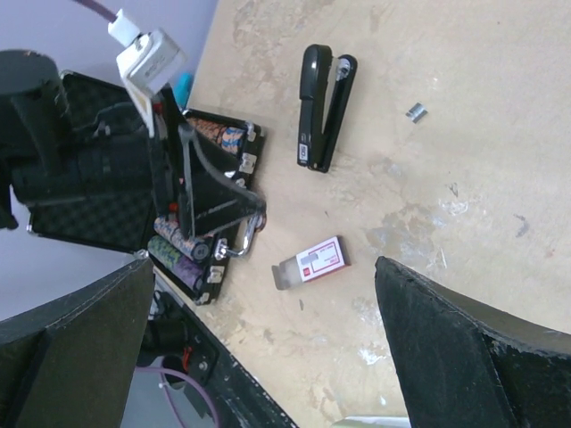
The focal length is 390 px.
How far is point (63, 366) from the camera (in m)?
0.085
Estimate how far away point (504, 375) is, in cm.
6.7
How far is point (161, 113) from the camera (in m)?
0.315
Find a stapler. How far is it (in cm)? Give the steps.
Pixel: (325, 98)
Endpoints: (304, 166), (332, 53)
Size in pixels = sqrt((332 - 304)^2 + (166 - 53)^2) = 116 px
Real size: about 13.8 cm
Distance from the camera = focal length * real size / size in pixels = 390 * 13.8 / 116 = 46.4 cm
